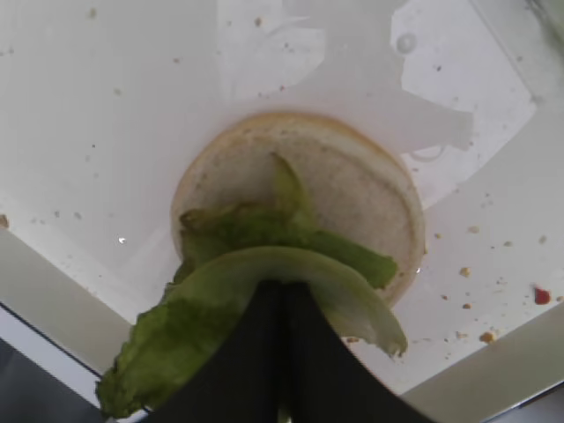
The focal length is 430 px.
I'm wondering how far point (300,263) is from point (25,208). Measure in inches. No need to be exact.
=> The distance is about 5 inches.
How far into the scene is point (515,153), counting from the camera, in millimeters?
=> The depth is 150 millimeters.
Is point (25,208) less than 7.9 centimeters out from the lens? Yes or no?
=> No
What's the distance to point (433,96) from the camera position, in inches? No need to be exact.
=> Point (433,96) sits about 6 inches away.
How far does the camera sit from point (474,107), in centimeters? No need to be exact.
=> Roughly 15 centimeters.
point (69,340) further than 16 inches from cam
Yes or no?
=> No
